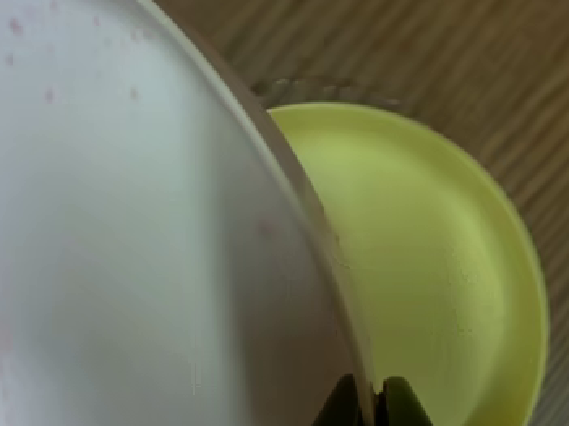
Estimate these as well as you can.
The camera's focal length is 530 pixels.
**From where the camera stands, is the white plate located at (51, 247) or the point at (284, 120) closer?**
the white plate located at (51, 247)

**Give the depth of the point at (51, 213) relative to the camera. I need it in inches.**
roughly 5.3 in

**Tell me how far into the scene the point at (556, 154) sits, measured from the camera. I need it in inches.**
roughly 9.0 in

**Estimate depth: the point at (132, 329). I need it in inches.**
roughly 5.3 in

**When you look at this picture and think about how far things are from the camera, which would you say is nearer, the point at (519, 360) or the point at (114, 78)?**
the point at (114, 78)

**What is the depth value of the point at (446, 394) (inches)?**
roughly 8.9 in

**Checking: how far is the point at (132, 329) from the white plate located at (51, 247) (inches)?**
roughly 1.1 in

